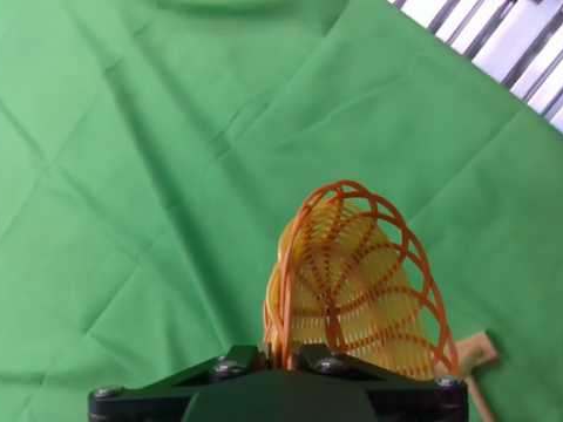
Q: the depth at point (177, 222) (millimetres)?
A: Looks like 571 millimetres.
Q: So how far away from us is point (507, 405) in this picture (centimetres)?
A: About 43 centimetres.
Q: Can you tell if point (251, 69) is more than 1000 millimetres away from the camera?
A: no
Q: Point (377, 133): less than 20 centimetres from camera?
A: no
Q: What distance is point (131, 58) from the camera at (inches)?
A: Estimated at 24 inches.
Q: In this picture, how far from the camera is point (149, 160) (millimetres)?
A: I'd say 588 millimetres.
